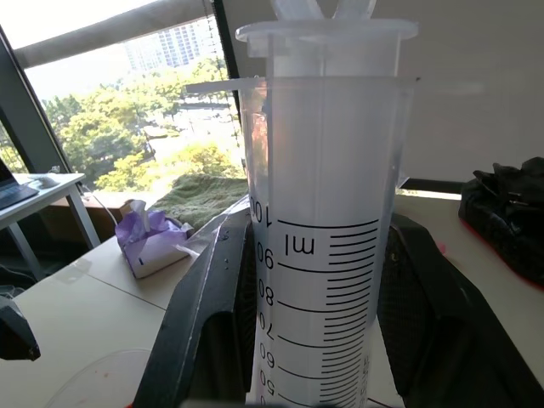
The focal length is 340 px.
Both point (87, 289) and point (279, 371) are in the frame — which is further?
point (87, 289)

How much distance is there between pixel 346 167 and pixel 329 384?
0.06 m

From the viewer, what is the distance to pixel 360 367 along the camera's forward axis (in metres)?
0.09

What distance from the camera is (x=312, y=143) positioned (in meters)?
0.06

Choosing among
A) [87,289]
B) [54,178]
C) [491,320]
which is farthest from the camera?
[54,178]

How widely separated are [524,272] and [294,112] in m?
0.41

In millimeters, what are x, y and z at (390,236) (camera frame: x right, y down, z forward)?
(29, 8, 78)

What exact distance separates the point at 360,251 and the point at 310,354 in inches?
1.21

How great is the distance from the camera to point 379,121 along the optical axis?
0.212 feet

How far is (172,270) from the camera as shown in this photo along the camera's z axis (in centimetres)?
54.1

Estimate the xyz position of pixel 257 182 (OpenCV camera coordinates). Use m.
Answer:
(-0.002, -0.005, 0.074)

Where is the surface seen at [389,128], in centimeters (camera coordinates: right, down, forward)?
(2.4, -1.5, 6.6)

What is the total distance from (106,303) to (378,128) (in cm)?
54.4

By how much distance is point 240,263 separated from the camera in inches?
2.78

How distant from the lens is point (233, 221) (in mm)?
84

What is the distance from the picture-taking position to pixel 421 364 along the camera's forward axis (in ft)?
0.21

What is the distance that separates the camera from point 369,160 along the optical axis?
0.07m

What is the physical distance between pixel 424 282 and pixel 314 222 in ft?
0.08

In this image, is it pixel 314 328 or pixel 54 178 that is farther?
pixel 54 178

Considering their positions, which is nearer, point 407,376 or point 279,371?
point 407,376

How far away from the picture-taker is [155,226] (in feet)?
1.81

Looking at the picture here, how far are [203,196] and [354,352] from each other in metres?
0.69

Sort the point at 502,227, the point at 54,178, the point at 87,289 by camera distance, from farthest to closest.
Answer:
the point at 54,178 > the point at 87,289 > the point at 502,227
